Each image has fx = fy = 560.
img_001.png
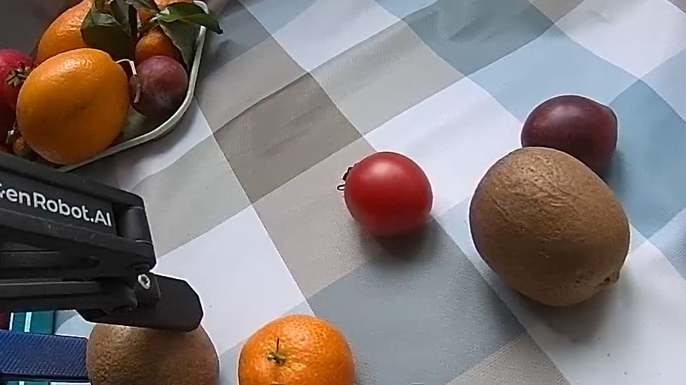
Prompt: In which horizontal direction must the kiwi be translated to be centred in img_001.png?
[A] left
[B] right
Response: [A] left

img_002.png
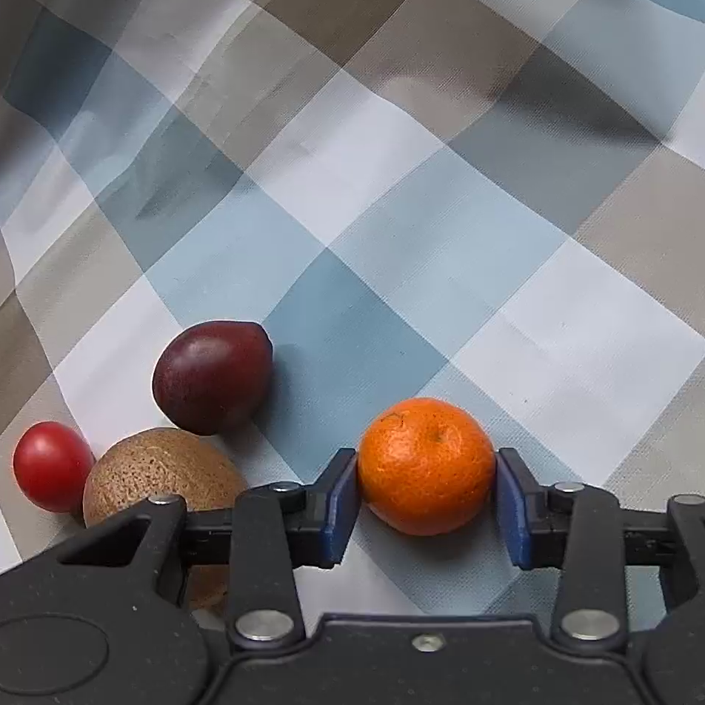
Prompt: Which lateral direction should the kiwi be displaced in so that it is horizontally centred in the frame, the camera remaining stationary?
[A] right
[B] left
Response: [A] right

